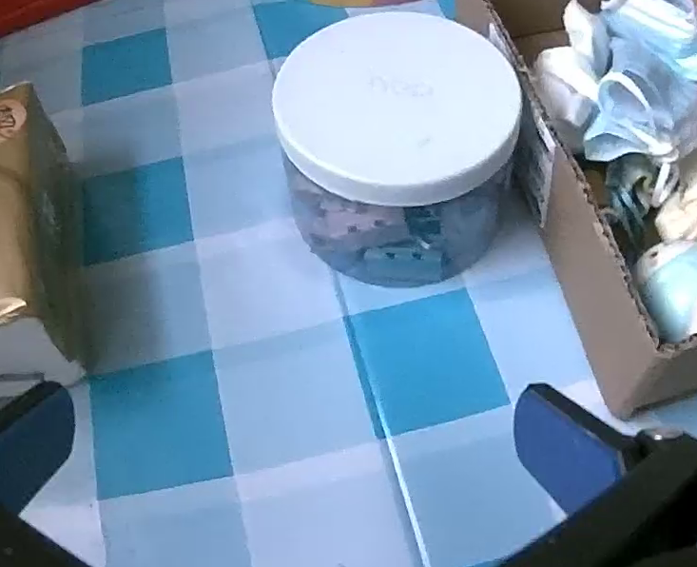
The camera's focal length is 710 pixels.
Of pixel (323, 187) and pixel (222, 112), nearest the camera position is pixel (323, 187).
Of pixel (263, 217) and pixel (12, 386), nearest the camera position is pixel (12, 386).
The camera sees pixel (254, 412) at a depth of 279mm.
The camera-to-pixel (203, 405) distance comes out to 282mm.
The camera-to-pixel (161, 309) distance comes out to 306mm.
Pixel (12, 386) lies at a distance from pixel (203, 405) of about 83mm.
